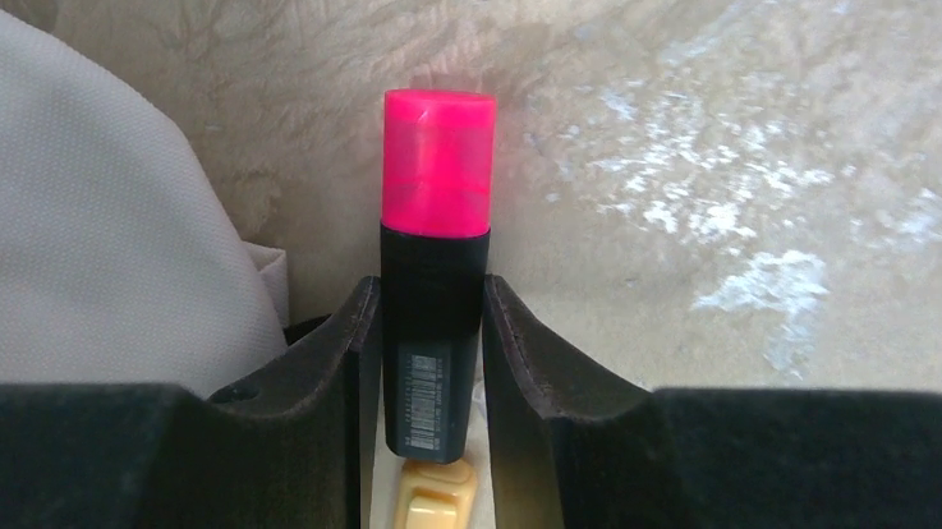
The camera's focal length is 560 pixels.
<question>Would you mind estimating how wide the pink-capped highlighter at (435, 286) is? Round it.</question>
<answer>1 inch</answer>
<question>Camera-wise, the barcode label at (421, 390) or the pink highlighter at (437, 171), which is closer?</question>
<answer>The pink highlighter</answer>
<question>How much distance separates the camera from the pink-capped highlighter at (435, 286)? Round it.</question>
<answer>5 inches</answer>
